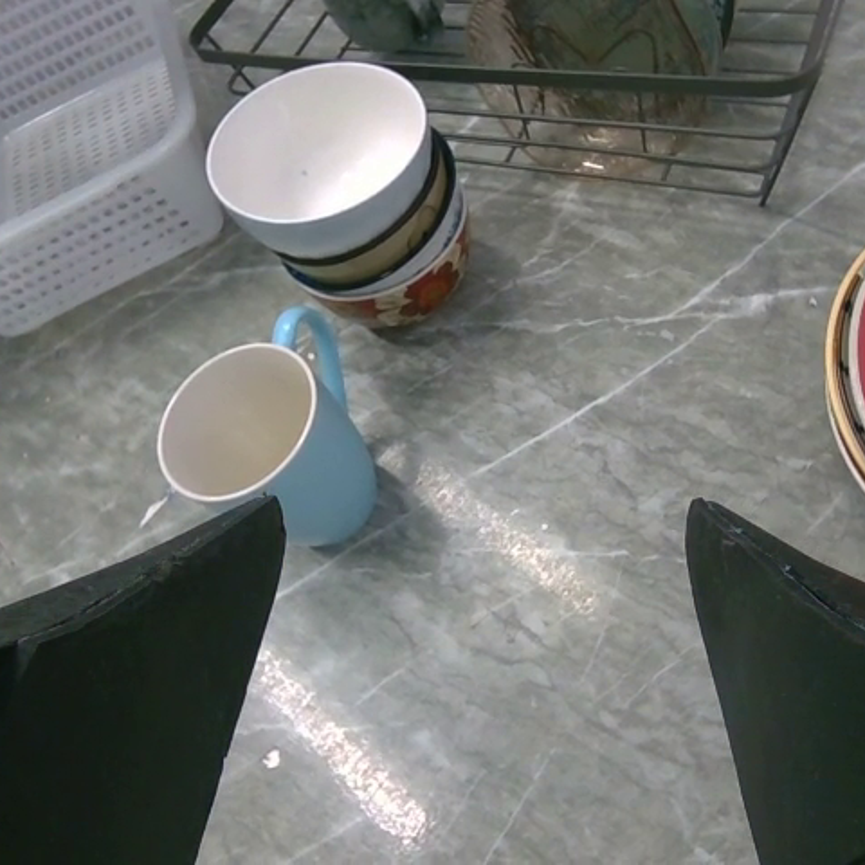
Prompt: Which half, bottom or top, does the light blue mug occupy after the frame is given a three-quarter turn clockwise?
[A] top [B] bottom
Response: B

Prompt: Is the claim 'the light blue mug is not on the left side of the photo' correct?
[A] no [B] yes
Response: A

